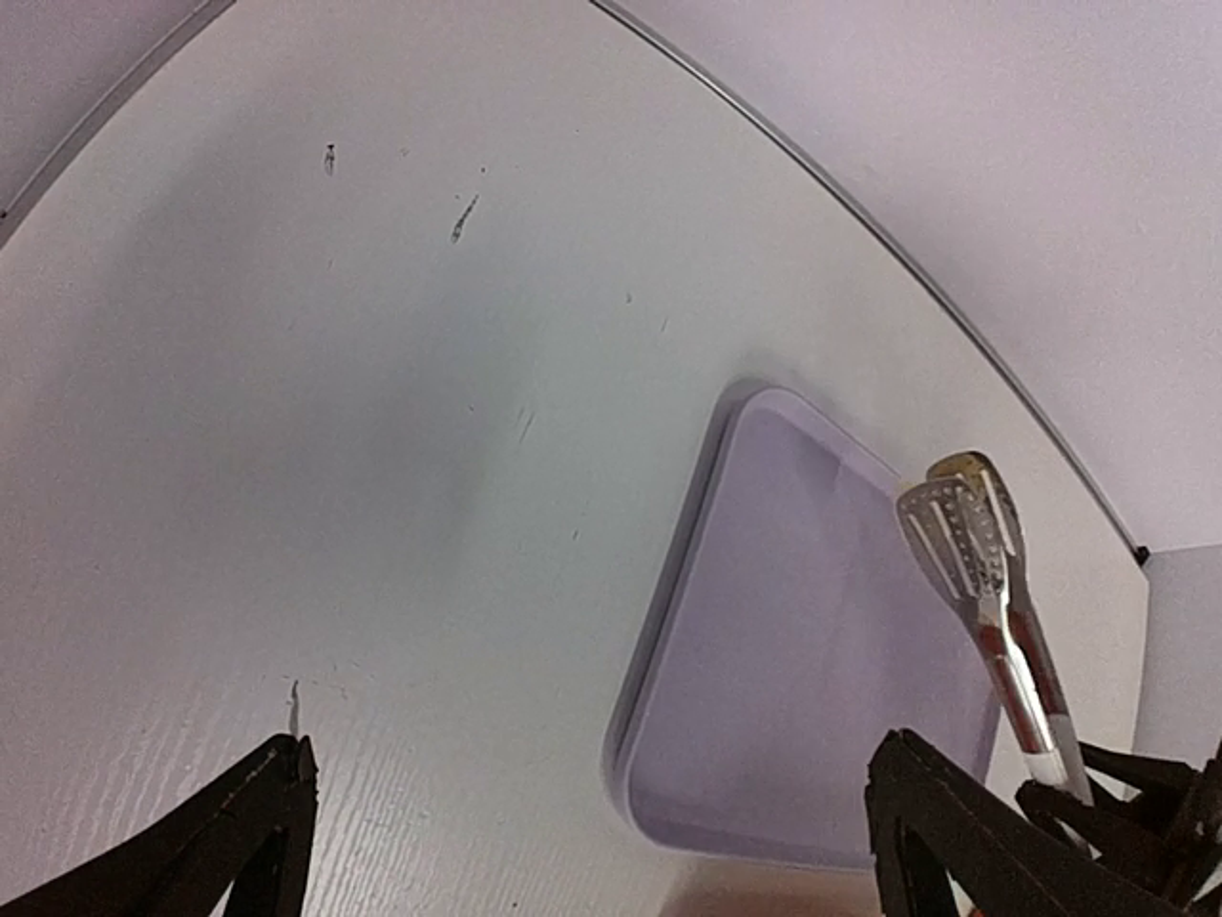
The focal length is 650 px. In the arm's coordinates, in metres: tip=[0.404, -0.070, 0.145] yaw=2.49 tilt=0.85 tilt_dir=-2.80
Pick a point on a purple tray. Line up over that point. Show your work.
Purple tray: at (808, 640)
Where the gripper would land: (382, 681)
Gap right in the picture ≈ 0.205 m
Gap up in the picture ≈ 0.008 m
Picture right, in the arm's axes = (cos(yaw), sin(yaw)) = (cos(2.49), sin(2.49)) = (-0.795, 0.606)
Picture up, in the arm's axes = (-sin(yaw), cos(yaw)) = (-0.606, -0.795)
Move = gap right · picture right + gap up · picture up = 0.205 · (-0.795, 0.606) + 0.008 · (-0.606, -0.795) = (-0.168, 0.118) m
Target = tip + move = (0.404, -0.070) + (-0.168, 0.118) = (0.236, 0.048) m
Distance to move = √((-0.168)² + 0.118²) = 0.205 m
Lined up to begin with (within 0.02 m)? 0.205 ≥ 0.02, so no
